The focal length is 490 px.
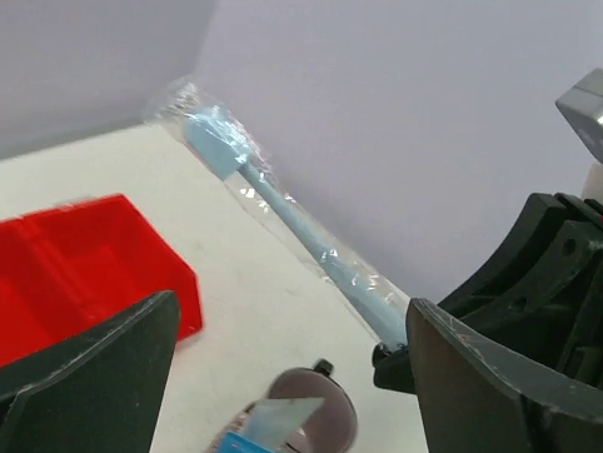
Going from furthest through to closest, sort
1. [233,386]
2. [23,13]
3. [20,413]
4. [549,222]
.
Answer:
1. [23,13]
2. [233,386]
3. [549,222]
4. [20,413]

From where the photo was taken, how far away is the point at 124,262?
59.5cm

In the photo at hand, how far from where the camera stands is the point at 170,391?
50.7cm

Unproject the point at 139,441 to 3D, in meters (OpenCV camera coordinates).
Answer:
(-0.039, 0.052, 0.116)

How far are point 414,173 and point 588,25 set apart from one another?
0.974ft

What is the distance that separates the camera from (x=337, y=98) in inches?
31.67

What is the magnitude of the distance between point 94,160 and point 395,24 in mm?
479

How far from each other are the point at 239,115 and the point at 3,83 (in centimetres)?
38.6

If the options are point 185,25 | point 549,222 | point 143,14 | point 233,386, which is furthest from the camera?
point 185,25

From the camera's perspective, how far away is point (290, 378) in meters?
0.46

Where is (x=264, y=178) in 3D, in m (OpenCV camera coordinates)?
(-0.016, -0.020, 0.213)

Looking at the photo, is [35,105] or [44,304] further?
[35,105]

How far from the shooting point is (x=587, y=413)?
6.2 cm

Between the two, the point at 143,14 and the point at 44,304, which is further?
the point at 143,14

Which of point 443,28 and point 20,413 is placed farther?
point 443,28

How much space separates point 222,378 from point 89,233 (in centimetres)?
22.4

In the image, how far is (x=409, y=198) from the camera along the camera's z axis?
80.3cm

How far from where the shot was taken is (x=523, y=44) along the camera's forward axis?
65.3 cm

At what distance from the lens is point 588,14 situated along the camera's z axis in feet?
2.00

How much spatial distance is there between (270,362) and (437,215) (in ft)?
1.22

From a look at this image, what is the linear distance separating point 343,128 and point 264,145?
16.1 centimetres

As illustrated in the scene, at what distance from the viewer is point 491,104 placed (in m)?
0.70

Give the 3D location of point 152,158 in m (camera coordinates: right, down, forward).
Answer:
(-0.234, -0.106, 0.780)
